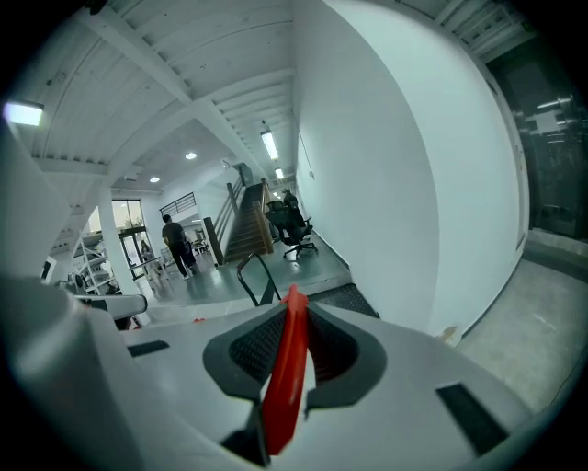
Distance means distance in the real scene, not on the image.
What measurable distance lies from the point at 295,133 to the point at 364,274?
2920mm

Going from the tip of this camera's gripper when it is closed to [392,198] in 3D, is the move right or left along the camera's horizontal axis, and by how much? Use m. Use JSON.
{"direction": "right", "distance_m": 0.465}

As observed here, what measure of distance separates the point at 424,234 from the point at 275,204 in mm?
1975

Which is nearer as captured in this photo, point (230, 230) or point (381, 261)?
point (381, 261)

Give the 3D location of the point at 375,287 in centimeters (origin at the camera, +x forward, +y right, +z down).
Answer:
(96.9, 62.0, 38.8)

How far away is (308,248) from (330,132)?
6.744 ft

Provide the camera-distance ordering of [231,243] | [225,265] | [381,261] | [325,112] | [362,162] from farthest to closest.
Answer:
1. [231,243]
2. [225,265]
3. [325,112]
4. [381,261]
5. [362,162]

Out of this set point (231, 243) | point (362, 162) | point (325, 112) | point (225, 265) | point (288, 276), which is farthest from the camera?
point (231, 243)

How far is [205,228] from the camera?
3300mm

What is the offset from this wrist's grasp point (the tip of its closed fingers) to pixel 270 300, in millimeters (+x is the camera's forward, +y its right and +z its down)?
(1084, -222, 515)

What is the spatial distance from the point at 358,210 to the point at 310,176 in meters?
1.54

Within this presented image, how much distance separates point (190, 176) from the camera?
676.7 cm

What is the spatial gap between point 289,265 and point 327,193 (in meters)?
1.28

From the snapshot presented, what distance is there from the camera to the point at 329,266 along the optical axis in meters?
1.85

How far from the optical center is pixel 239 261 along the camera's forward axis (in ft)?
11.12

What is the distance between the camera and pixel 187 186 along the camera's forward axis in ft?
22.50

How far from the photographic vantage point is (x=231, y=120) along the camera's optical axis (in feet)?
6.12

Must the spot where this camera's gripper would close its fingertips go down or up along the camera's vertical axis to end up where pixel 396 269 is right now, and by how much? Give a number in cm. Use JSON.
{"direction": "down", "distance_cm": 12.6}

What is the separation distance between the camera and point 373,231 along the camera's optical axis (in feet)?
2.76

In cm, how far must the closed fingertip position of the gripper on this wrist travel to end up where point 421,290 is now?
70.8

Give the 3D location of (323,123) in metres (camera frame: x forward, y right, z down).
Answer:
(1.048, 0.255, -1.037)

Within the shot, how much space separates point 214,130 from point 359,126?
224.8 cm

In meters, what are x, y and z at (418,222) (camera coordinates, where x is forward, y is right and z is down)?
(0.446, 0.486, -0.062)

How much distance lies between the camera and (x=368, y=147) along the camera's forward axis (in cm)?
61.2

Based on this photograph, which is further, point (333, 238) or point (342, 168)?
point (333, 238)

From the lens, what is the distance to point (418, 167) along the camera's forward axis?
36.9cm
